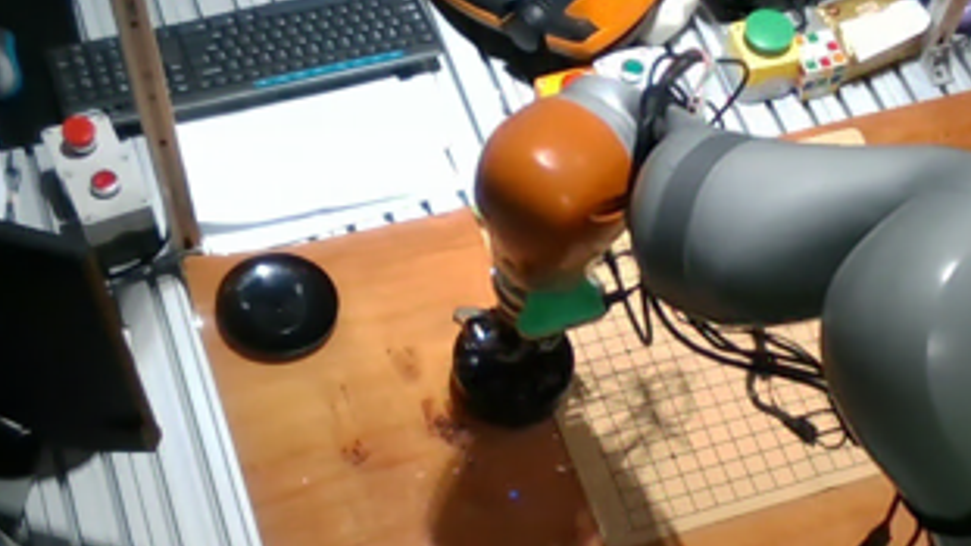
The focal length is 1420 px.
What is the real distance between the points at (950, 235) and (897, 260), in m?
0.033
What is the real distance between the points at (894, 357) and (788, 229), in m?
0.163
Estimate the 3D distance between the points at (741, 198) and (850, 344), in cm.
16.6
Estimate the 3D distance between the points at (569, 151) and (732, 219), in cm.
18.6
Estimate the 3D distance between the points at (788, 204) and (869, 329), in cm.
15.2
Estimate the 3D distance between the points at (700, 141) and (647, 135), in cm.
14.8
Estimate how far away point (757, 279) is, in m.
0.939
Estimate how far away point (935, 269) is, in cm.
79.8
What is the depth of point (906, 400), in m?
0.804
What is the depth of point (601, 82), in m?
1.129
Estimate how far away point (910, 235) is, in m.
0.826
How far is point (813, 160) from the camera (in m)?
0.935
